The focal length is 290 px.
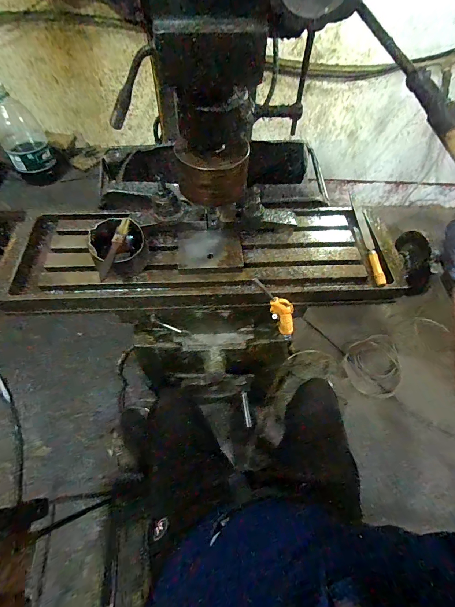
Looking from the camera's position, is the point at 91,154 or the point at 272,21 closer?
the point at 272,21

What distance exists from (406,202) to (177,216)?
6.599 ft

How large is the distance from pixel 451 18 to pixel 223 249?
1719mm

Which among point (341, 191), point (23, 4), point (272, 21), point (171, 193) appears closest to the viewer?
point (272, 21)

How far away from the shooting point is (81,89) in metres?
1.44

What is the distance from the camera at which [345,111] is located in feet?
5.04

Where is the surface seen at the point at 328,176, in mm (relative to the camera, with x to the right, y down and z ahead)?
(636, -802, 1848)

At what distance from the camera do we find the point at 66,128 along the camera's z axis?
1569mm

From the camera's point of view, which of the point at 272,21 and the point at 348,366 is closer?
the point at 272,21

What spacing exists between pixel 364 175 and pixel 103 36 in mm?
1588

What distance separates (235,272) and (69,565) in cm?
120.9

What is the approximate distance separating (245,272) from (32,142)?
1.29m

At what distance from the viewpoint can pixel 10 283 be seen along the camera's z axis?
56.5cm

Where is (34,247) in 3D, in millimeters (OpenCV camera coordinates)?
(-419, -121, 636)

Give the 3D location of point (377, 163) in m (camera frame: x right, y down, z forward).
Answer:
(0.940, -0.874, 1.835)

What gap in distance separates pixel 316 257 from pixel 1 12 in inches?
67.72

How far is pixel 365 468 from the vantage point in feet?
3.60

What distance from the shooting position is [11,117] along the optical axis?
1191 millimetres

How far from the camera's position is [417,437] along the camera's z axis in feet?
4.03

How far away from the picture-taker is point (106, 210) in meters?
0.69

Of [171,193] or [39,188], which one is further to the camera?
[39,188]

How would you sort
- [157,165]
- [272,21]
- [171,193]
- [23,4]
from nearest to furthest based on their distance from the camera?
[272,21] < [171,193] < [157,165] < [23,4]

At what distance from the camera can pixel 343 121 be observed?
1.58m
